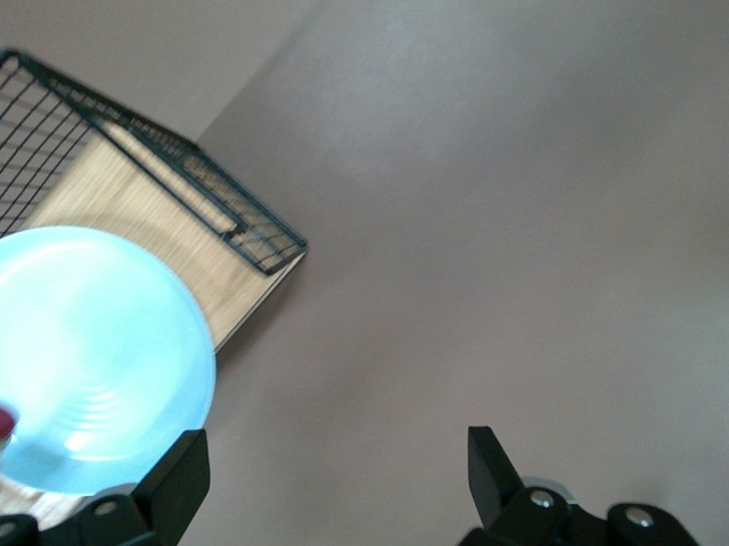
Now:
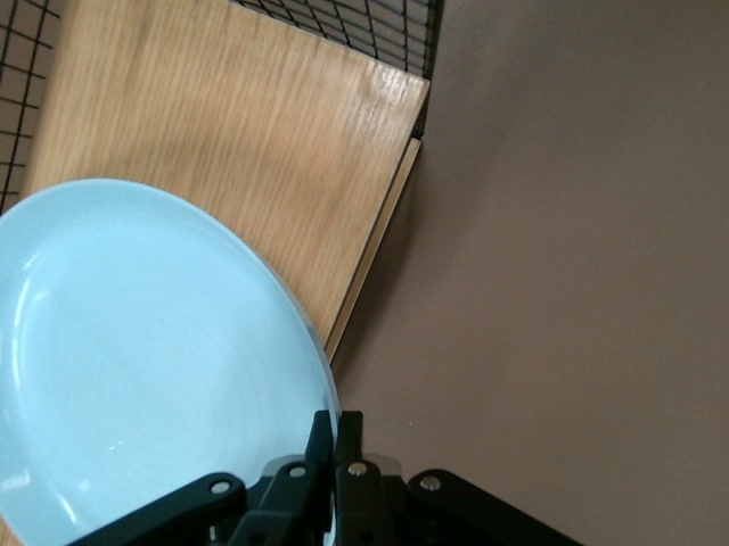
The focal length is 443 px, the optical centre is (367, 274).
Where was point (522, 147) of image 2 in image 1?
[372, 273]
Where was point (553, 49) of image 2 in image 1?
[410, 219]
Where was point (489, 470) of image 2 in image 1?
[284, 480]
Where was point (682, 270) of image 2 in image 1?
[446, 383]
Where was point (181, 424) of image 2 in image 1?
[77, 405]
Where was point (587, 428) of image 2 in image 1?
[358, 468]
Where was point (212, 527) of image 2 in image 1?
on the gripper
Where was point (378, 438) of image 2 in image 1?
[212, 438]
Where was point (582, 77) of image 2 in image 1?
[423, 244]
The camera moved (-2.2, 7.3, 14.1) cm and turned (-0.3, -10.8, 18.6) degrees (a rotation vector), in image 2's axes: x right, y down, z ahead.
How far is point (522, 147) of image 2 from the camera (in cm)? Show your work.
In image 1: (372, 273)
Lens distortion: small
Without the rotation = (372, 273) rotated by (0.3, 10.8, -18.6) degrees = (454, 255)
Parallax in y = 255 - 147 = 108 px
Pixels from centre = 255 - 274 = -19 px
Depth = (focal length * move down - pixels from centre * move ahead) / parallax = (443 * 7.3 - (-19) * 14.1) / 108 = (3233.9 - (-267.9)) / 108 = 3501.8 / 108 = 32.4 cm
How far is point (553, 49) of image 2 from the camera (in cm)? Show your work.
In image 1: (410, 219)
Lens distortion: small
Without the rotation = (410, 219) rotated by (0.3, 10.8, -18.6) degrees = (474, 190)
Parallax in y = 190 - 49 = 141 px
Pixels from centre = 190 - 274 = -84 px
Depth = (focal length * move down - pixels from centre * move ahead) / parallax = (443 * 7.3 - (-84) * 14.1) / 141 = (3233.9 - (-1184.4)) / 141 = 4418.3 / 141 = 31.3 cm
